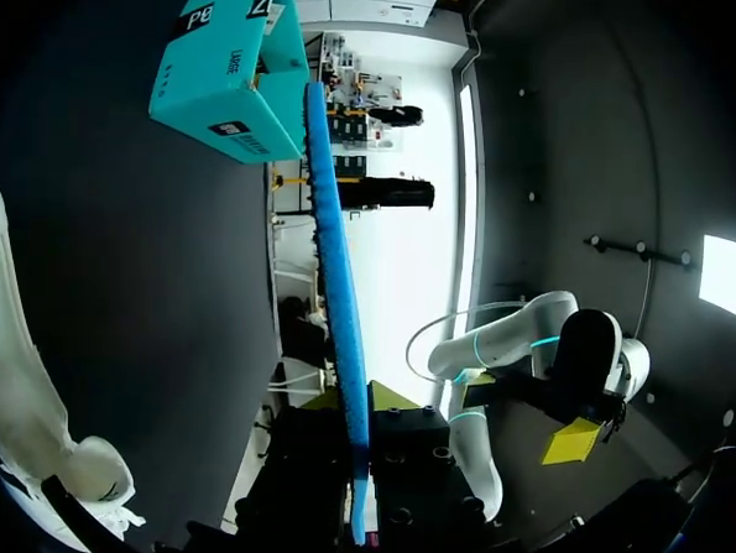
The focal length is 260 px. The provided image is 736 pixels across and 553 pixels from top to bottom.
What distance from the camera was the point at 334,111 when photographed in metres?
2.279

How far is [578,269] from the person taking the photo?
6.610ft

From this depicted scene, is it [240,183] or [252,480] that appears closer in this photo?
[240,183]

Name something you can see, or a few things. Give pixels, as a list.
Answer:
- white shoe (10, 349)
- teal shoebox (226, 67)
- insole (338, 302)

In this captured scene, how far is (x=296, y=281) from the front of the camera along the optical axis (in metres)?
3.071

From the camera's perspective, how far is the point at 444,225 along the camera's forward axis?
3.199 meters

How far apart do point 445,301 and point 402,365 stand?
1.089m

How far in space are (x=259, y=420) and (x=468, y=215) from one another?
3436 millimetres

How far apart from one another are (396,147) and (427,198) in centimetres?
113.7

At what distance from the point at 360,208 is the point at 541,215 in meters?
2.148

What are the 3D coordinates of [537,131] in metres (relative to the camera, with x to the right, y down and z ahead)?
(2.085, -1.786, 2.344)

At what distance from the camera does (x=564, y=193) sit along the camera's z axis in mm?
2134

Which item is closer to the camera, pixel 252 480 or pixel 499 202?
pixel 252 480

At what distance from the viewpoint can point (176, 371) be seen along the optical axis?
0.298 m

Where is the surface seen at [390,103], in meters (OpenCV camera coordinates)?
(0.295, -2.221, 2.815)

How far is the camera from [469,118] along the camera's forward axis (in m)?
2.593

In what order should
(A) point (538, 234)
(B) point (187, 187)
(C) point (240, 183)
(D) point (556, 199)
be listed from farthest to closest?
(A) point (538, 234) > (D) point (556, 199) > (C) point (240, 183) > (B) point (187, 187)

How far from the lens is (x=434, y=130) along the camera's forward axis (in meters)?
2.945
